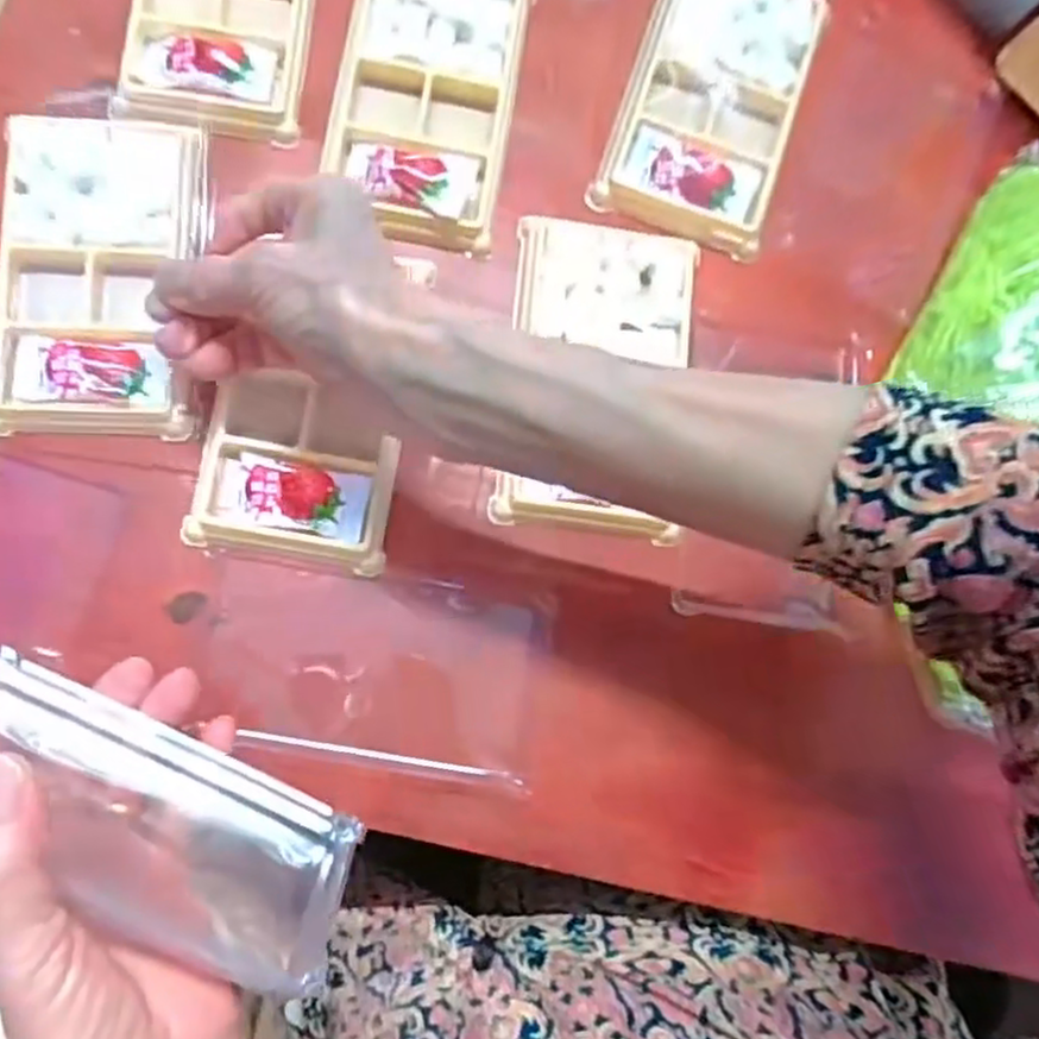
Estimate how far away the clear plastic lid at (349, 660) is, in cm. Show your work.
Opposite edges: (195, 622), (535, 680)
Real size ≈ 13.9 cm
Size in pixels = √((535 - 195)² + (680 - 622)²) = 345 px
Focal length ≈ 840 px
Depth = focal length · real size / size in pixels = 840 · 13.9 / 345 = 33.8 cm
